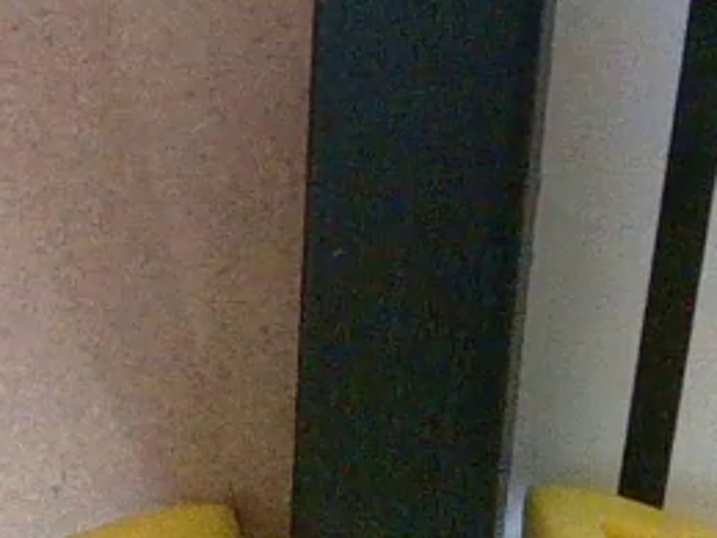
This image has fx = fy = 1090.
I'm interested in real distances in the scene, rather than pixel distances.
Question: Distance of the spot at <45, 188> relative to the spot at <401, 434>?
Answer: roughly 1.6 inches

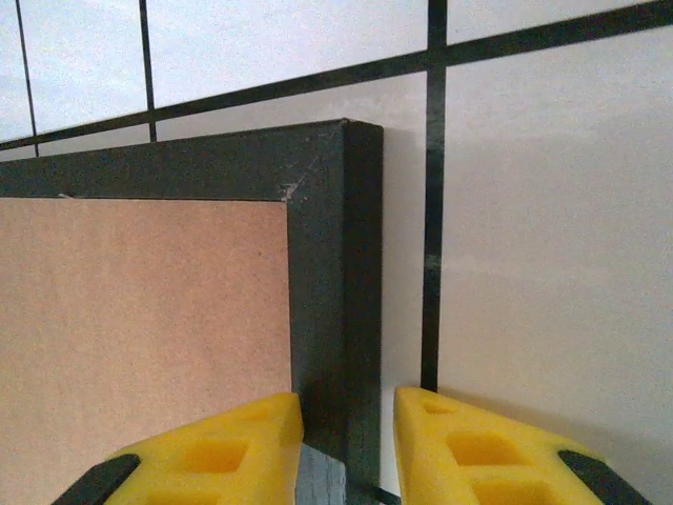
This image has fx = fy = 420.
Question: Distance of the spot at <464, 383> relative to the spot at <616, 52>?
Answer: roughly 2.5 inches

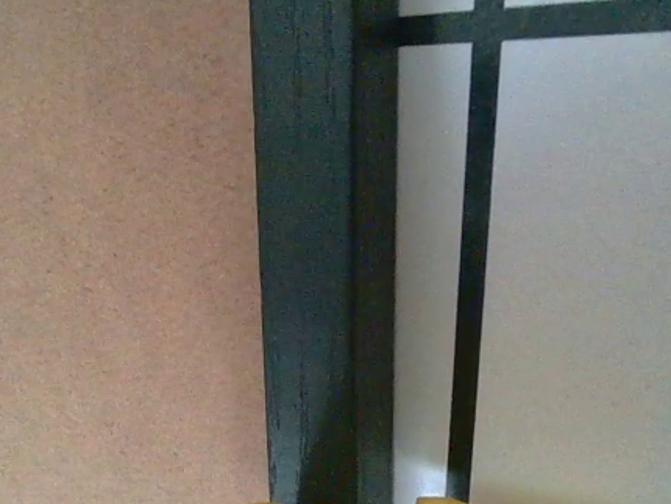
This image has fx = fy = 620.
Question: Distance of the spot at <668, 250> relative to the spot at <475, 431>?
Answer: roughly 1.4 inches

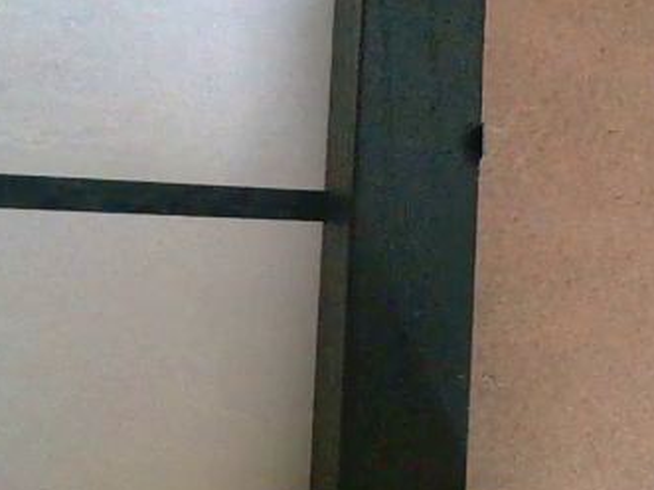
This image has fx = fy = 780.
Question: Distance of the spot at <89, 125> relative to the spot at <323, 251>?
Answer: roughly 1.2 inches

